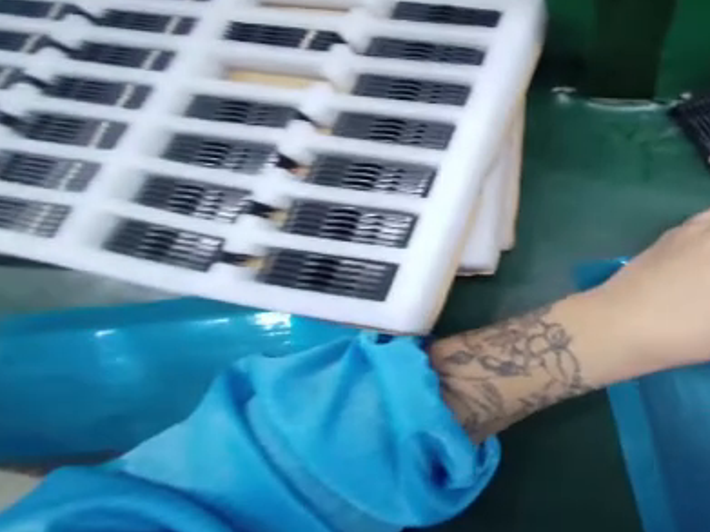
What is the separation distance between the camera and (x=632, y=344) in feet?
0.782

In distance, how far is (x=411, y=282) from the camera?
0.891 feet

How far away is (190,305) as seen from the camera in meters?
0.418

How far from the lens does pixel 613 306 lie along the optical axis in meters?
0.248

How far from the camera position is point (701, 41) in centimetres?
33.0

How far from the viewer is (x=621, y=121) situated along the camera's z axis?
1.088 feet

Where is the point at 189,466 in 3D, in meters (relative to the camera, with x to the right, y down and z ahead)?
(-0.062, 0.105, 0.281)

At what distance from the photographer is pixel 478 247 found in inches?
11.77

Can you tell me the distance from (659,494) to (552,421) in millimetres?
70

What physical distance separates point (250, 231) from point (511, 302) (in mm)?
151

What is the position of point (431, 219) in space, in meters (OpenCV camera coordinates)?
(0.035, -0.029, 0.273)

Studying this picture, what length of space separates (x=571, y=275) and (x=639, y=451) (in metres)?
0.127

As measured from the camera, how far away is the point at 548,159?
1.135 feet

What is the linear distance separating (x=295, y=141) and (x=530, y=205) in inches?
5.78

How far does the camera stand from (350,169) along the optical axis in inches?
11.91

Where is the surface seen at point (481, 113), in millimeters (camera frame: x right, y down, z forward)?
(61, -102, 278)

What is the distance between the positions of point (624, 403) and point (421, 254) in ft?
0.514
